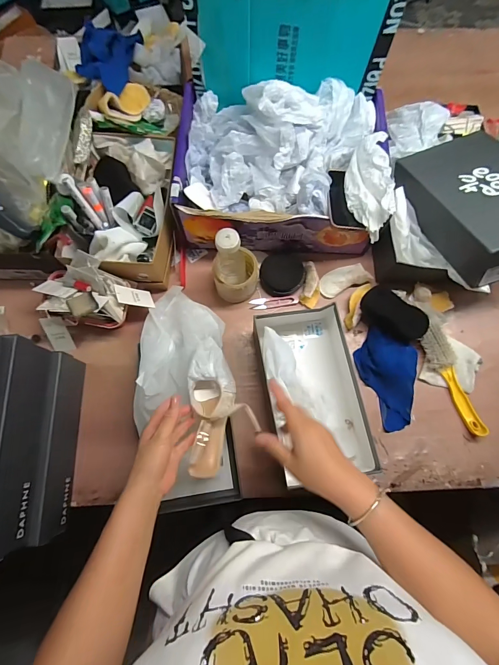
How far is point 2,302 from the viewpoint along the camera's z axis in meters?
0.722

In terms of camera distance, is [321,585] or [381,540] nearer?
[321,585]

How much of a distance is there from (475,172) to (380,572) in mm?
656

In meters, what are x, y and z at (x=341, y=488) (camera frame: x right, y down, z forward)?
(0.103, 0.174, 0.367)

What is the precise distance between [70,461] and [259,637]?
498mm

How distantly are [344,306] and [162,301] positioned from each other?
380 mm

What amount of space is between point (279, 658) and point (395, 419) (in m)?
0.489

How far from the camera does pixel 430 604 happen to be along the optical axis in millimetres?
307

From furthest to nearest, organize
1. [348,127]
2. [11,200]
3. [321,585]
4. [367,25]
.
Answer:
[348,127] → [11,200] → [367,25] → [321,585]

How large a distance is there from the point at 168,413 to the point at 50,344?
1.277 feet

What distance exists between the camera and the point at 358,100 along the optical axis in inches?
25.46

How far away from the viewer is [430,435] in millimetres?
628

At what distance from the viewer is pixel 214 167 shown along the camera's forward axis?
655 mm

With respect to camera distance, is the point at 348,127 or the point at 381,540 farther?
the point at 348,127

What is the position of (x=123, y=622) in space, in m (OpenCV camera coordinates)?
(-0.130, 0.299, 0.340)

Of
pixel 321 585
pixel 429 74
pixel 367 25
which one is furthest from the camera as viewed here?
pixel 429 74

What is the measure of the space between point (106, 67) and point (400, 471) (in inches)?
39.70

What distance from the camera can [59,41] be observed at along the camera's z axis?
0.763 meters

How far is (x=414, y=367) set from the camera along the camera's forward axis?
64.4 cm

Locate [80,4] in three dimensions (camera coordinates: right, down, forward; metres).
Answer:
(-0.952, -1.851, 1.859)

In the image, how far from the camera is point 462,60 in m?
0.903

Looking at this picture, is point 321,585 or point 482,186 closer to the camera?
point 321,585

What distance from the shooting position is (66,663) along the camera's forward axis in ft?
0.958
